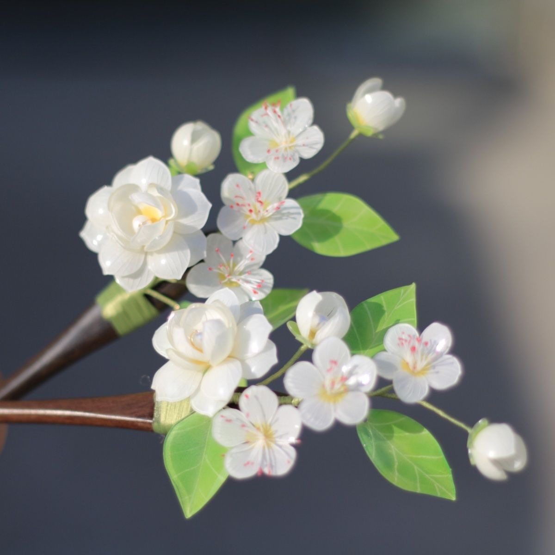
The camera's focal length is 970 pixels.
Width across the white blossom with pink stamen at x=418, y=360, please. Report lengths in millimetres. Just the number.
17
What's the spatial distance between the green stem at x=325, y=162 and the white blossom with pink stamen at x=418, y=360? Report lengths in millimetres. Just the number.
64
what's the real distance the green thread wrapping at x=125, y=308 to the green leaf at x=341, y=225
Report lengths in millimetres. Just the number.
60
I'm curious how wide the green leaf at x=341, y=225 is. Report lengths in millimetres. Just the number.
14
